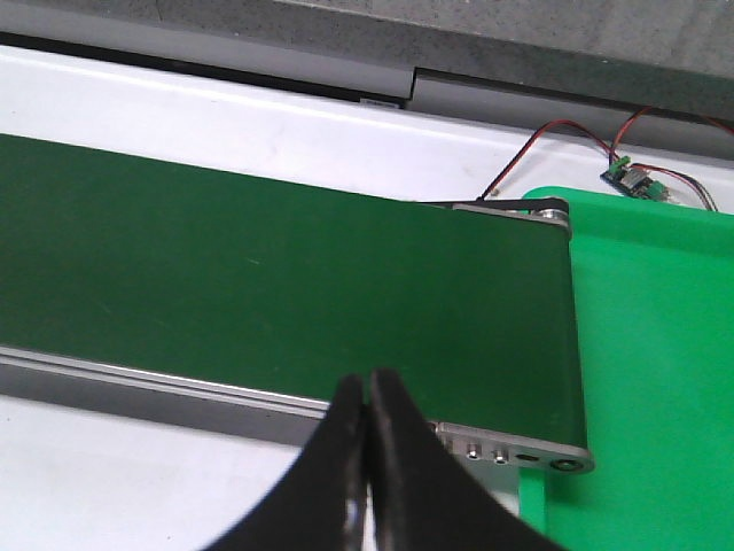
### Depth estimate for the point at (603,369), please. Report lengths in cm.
approx. 38.1 centimeters

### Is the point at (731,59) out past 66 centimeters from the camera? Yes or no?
no

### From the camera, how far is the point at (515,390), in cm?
approx. 29.7 centimeters

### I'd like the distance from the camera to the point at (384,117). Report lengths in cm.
approx. 52.7 centimeters

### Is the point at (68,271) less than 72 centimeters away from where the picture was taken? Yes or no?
yes

